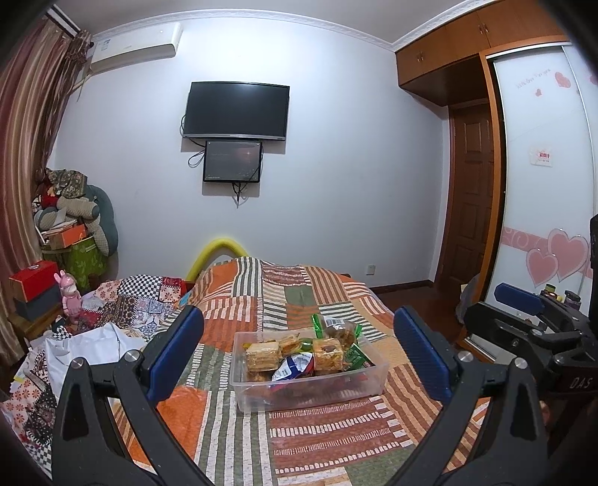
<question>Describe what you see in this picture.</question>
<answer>My gripper's two jaws frame a clear bin of packaged items on a patchwork-covered bed, in a bedroom with two screens on the wall, a curtain on the left and a heart-decorated door on the right.</answer>
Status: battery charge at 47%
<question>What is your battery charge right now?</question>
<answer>My battery charge is at 47%.</answer>
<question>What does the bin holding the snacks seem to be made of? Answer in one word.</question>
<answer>Plastic</answer>
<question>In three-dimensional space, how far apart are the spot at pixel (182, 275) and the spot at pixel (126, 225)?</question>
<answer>~0.59 m.</answer>
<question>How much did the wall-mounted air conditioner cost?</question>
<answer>I can't tell the air conditioner's price from a photo.</answer>
